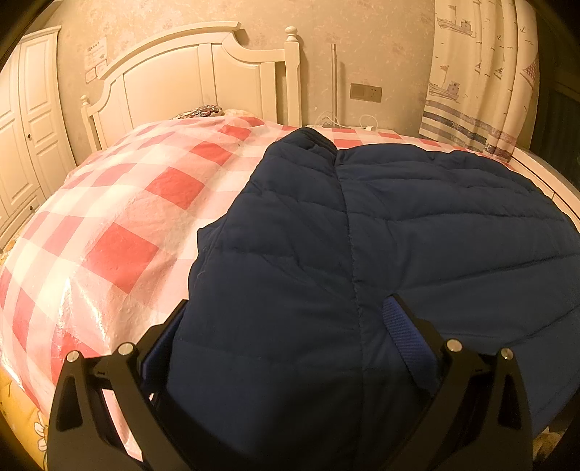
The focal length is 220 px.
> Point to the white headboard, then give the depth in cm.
[189, 73], 83.6 cm
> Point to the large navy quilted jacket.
[362, 236]
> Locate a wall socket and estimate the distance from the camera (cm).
[365, 92], 93.1 cm
